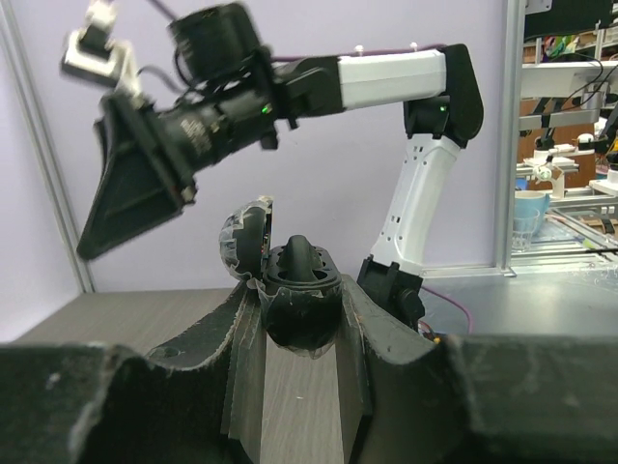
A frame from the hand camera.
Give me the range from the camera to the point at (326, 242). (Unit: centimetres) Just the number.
86.5

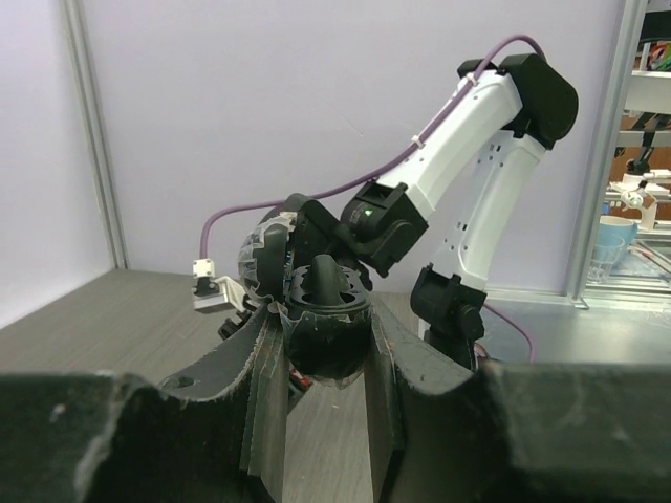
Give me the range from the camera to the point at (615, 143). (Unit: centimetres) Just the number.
70.7

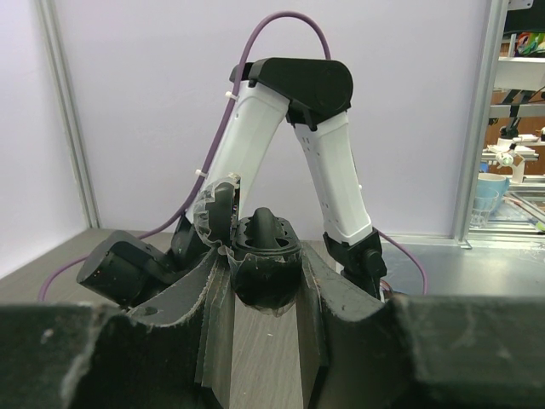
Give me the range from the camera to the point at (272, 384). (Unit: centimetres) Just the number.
43.0

